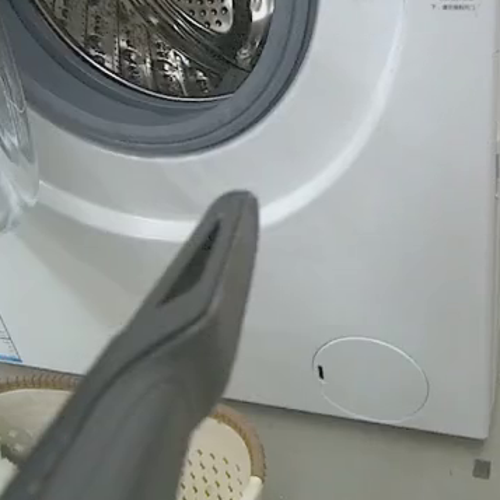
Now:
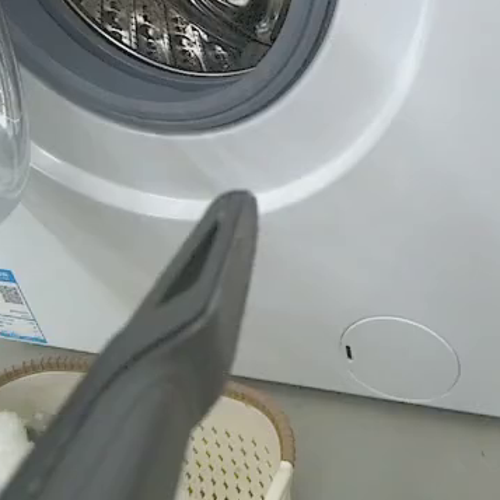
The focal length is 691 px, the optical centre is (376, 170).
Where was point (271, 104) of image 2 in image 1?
[249, 128]
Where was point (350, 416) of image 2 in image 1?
[322, 436]
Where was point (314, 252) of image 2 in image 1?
[288, 273]
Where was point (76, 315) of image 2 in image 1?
[54, 334]
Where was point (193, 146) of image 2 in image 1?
[175, 168]
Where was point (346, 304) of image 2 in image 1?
[319, 324]
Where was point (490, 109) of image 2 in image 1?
[458, 137]
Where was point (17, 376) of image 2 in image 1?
out of view
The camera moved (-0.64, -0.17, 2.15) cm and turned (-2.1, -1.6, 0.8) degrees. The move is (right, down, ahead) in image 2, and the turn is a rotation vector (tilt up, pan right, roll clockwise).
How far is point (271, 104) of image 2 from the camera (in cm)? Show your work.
In image 1: (249, 128)
Lens distortion: small
With the camera's turn undone = (249, 128) rotated by (2.1, 1.6, -0.8) degrees = (268, 104)
Shift in x = 268 - 271 = -3 px, too small to triangulate
Depth by eye ~ 54.7 cm
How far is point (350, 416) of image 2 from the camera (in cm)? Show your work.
In image 1: (322, 436)
Lens distortion: small
With the camera's turn undone = (322, 436) rotated by (2.1, 1.6, -0.8) degrees = (345, 407)
Shift in y = 407 - 416 = -9 px, too small to triangulate
Depth by eye ~ 70.0 cm
